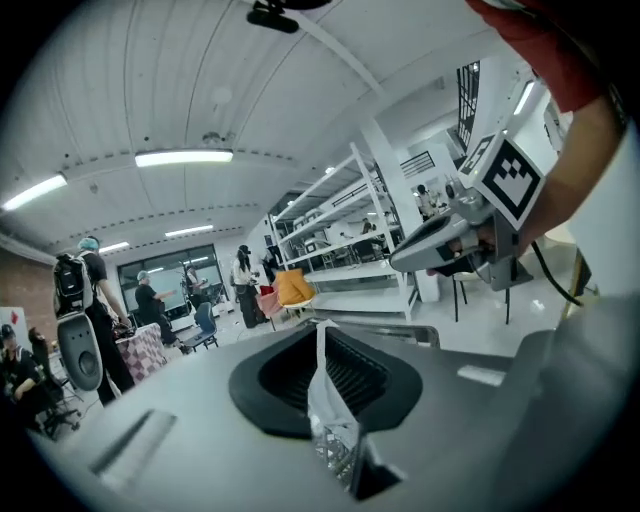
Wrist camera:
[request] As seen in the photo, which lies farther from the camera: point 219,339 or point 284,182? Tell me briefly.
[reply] Ranking point 219,339 and point 284,182 by depth, the farther comes out as point 284,182.
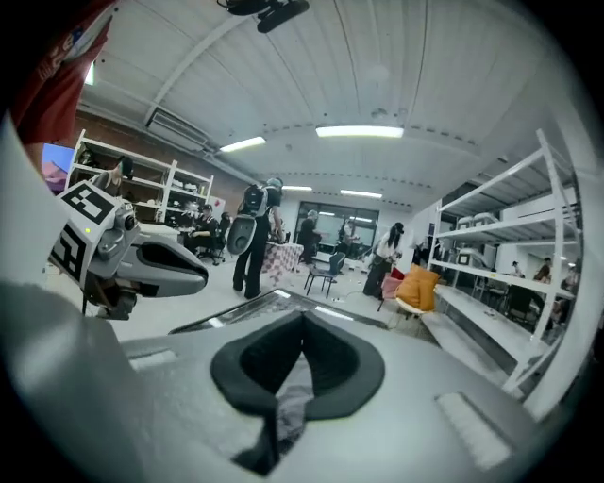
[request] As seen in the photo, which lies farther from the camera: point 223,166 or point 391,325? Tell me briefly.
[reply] Ranking point 223,166 and point 391,325 by depth, the farther comes out as point 223,166.
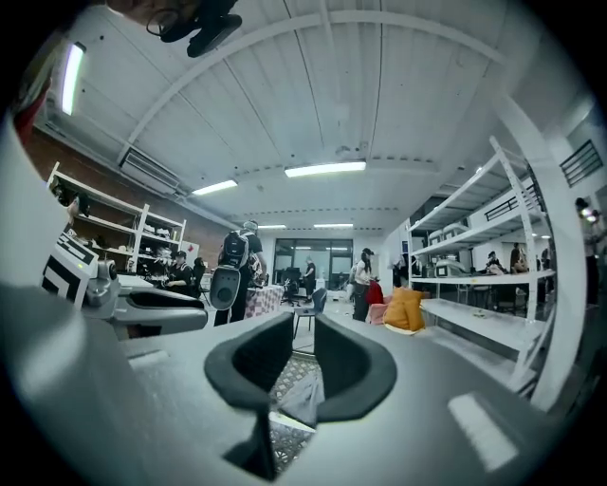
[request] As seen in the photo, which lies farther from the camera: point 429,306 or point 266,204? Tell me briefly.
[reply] Ranking point 429,306 and point 266,204 by depth, the farther comes out as point 266,204.
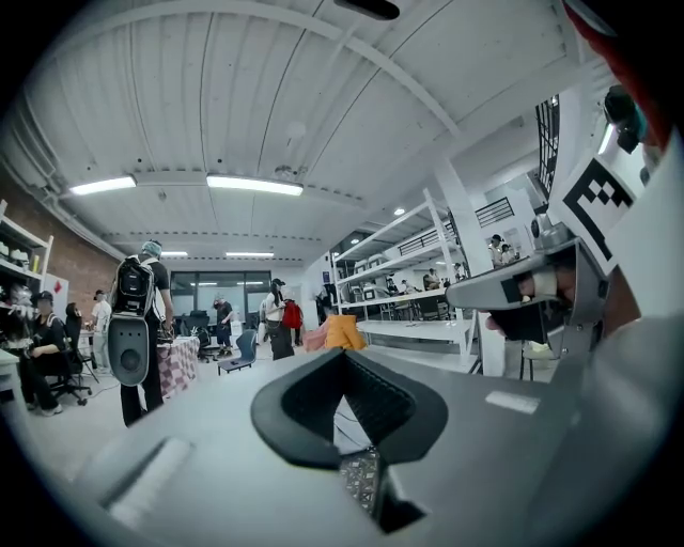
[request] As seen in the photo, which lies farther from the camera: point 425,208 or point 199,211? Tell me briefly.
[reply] Ranking point 425,208 and point 199,211 by depth, the farther comes out as point 199,211.
